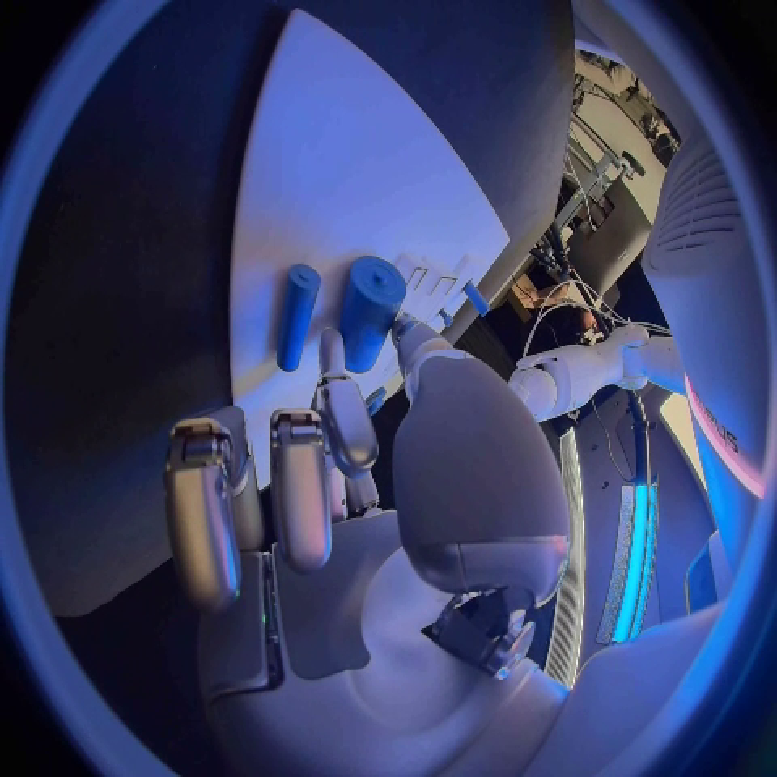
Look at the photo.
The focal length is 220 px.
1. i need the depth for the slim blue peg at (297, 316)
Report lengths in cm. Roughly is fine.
9 cm
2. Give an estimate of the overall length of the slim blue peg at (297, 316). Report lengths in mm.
49 mm
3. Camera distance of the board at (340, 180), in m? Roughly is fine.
0.07 m
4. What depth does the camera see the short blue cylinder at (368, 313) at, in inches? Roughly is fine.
4 in
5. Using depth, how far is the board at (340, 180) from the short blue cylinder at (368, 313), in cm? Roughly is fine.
5 cm
